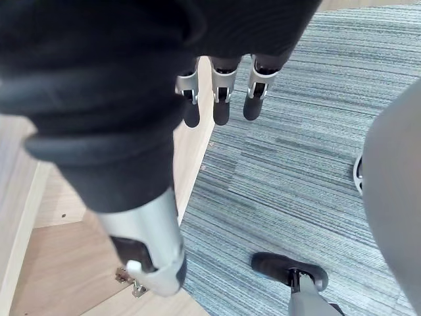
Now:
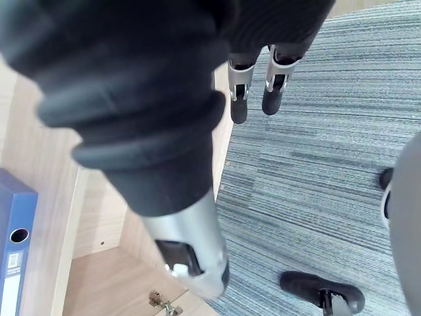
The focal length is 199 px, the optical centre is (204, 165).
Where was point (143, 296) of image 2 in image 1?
[109, 272]
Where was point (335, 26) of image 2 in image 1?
[330, 21]
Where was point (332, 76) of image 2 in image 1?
[323, 68]
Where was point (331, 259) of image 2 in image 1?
[301, 242]
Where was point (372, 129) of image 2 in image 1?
[352, 123]
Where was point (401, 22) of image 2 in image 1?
[390, 27]
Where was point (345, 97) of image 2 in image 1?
[332, 91]
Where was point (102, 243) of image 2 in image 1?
[63, 215]
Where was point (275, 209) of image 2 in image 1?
[254, 192]
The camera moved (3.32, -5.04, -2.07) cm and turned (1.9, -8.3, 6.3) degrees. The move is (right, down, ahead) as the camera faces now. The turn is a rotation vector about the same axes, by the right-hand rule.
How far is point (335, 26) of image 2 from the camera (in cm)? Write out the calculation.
Match in image 1: (330, 21)
Lens distortion: small
With the camera's turn undone = (330, 21) rotated by (-1.9, 8.3, -6.3) degrees = (352, 1)
Disparity in y = 1 - 26 = -25 px
Pixels from centre = 1 - 165 = -164 px
Depth = (focal length * move down - pixels from centre * move ahead) / disparity = (199 * (-5.04) - (-164) * (-2.07)) / (-25) = (-1002.96 - 339.48) / (-25) = -1342.44 / (-25) = 53.7 cm
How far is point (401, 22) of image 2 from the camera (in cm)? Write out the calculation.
Match in image 1: (390, 27)
Lens distortion: too large to triangulate
Depth ~ 46.8 cm
